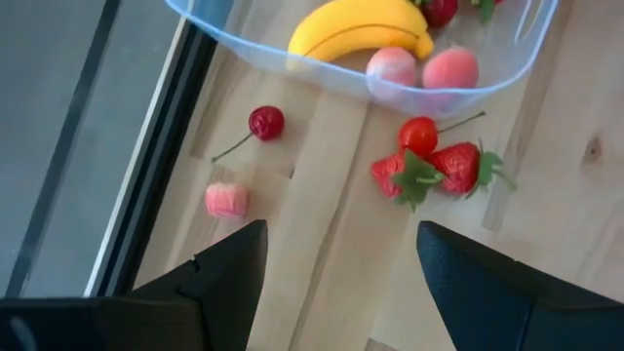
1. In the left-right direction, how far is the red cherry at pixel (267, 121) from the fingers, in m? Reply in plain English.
The left/right displacement of the red cherry at pixel (267, 121) relative to the tool tip is 0.043 m left.
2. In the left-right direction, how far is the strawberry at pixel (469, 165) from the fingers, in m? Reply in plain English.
The left/right displacement of the strawberry at pixel (469, 165) relative to the tool tip is 0.079 m right.
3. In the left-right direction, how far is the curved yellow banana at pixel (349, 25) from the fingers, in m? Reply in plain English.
The left/right displacement of the curved yellow banana at pixel (349, 25) relative to the tool tip is 0.011 m right.
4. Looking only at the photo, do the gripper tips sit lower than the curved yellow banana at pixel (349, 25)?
Yes.
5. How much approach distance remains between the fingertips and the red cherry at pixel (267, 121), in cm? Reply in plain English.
The axial distance from the jaws to the red cherry at pixel (267, 121) is 12.1 cm.
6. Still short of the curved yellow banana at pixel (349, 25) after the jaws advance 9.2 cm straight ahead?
yes
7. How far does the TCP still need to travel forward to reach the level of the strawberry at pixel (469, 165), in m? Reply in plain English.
Along the gripper's pointing direction, the strawberry at pixel (469, 165) lies ahead of the fingertips by 0.078 m.
